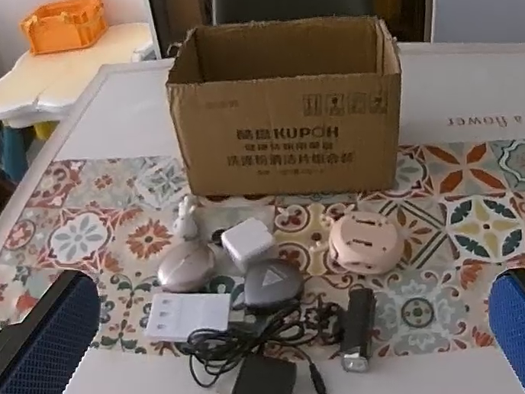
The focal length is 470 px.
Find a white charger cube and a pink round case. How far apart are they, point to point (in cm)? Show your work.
White charger cube: pixel (247, 242), depth ≈ 44.2 cm
Pink round case: pixel (365, 242), depth ≈ 42.2 cm
Gap in the image plane ≈ 11.0 cm
Depth gap = 44.2 − 42.2 = 2.0 cm
Straight-line distance = √(gap in the image plane² + depth gap²) = √(11.0² + 2.0²) = 11.2 cm
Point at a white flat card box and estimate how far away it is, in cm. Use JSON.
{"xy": [188, 317], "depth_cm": 38.8}
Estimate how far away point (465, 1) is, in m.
1.199
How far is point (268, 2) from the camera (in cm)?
107.6
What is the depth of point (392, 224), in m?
0.441
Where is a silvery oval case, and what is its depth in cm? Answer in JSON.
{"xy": [186, 269], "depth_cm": 42.1}
